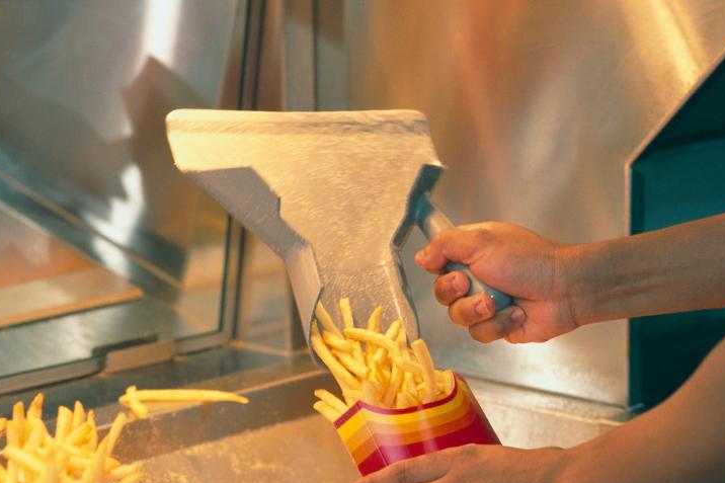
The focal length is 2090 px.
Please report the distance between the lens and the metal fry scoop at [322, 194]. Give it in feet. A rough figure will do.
5 ft

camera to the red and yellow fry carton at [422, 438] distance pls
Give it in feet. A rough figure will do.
4 ft

